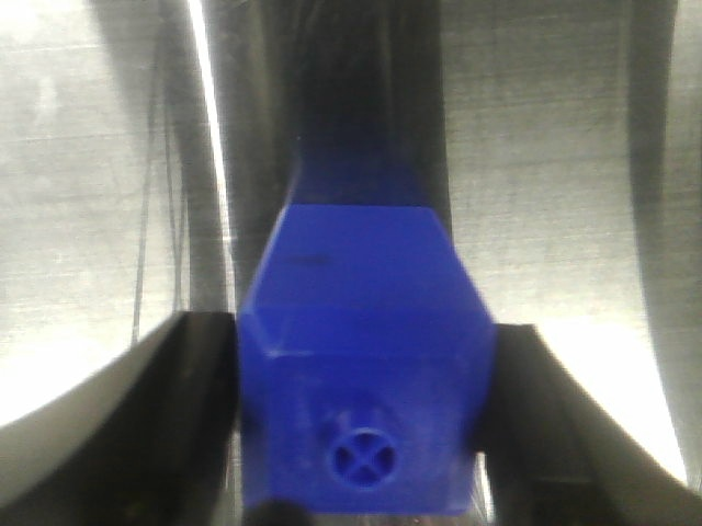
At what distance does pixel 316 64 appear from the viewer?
14.4 centimetres

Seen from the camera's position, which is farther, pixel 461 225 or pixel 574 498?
pixel 461 225

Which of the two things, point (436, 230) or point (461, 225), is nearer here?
point (436, 230)

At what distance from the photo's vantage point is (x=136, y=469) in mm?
73

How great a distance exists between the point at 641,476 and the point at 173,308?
5.45 inches

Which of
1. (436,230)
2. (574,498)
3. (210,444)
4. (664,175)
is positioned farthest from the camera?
(664,175)

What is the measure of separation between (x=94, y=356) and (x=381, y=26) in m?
0.139

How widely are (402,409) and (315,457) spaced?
0.058ft

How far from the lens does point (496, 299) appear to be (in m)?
0.170

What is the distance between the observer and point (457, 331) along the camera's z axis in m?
0.094

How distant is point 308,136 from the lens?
14.9 cm

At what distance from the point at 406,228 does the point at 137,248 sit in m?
0.085

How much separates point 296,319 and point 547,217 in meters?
0.101

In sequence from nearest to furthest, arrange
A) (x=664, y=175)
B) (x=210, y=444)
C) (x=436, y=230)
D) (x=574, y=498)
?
(x=574, y=498) < (x=210, y=444) < (x=436, y=230) < (x=664, y=175)

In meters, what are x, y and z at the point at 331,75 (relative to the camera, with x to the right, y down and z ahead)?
(-0.002, -0.044, 0.145)

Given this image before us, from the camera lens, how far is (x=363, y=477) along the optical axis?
0.318 feet

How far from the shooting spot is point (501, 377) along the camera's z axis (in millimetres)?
96

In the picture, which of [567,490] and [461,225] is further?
[461,225]

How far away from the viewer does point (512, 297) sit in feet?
0.561

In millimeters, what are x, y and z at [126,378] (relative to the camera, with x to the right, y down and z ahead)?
(-32, 21, 84)

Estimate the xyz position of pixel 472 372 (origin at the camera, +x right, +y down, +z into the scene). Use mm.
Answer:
(23, 23, 94)

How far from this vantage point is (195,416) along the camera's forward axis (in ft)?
0.278

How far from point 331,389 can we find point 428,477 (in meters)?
0.025
